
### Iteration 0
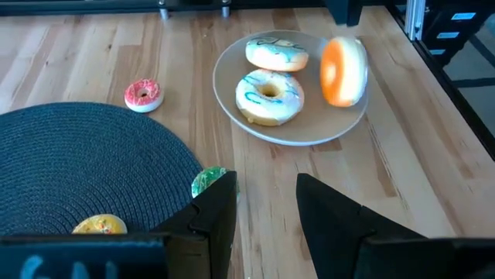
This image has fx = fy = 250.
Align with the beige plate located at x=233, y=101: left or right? left
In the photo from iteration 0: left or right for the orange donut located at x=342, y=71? right

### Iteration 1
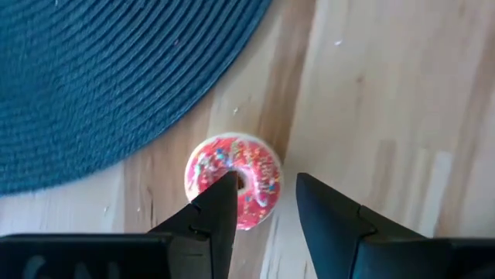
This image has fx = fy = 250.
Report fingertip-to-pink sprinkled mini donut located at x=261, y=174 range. ~0.011 m

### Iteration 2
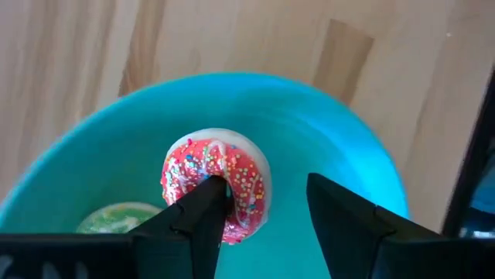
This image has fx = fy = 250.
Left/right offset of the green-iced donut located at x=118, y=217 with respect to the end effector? left 0.065 m
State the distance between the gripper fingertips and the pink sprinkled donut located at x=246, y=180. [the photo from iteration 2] ~0.018 m
